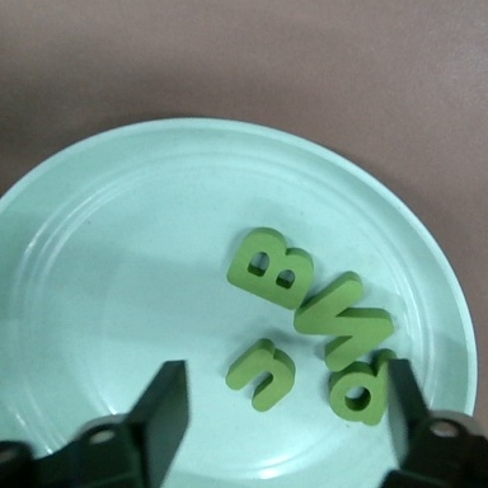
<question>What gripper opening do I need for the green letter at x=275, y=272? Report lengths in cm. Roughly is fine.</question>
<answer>I'd say 3 cm.</answer>
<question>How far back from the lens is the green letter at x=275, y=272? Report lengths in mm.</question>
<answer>It's about 189 mm away.</answer>
